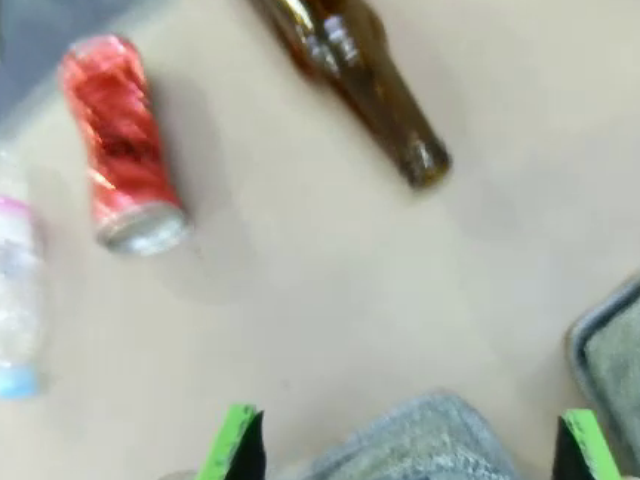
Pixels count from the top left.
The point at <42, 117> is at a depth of 38.9cm.
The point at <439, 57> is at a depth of 31.2cm.
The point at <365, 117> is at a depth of 27.9cm.
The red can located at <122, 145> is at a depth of 29.4cm.
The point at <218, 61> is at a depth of 35.1cm.
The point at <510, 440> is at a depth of 25.5cm.
